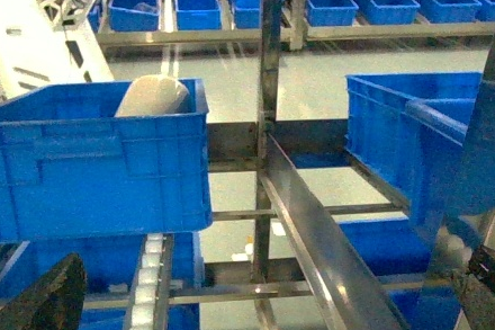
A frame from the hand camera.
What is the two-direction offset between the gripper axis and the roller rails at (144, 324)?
10.0cm left, 29.6cm down
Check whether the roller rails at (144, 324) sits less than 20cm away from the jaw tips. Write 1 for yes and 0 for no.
0
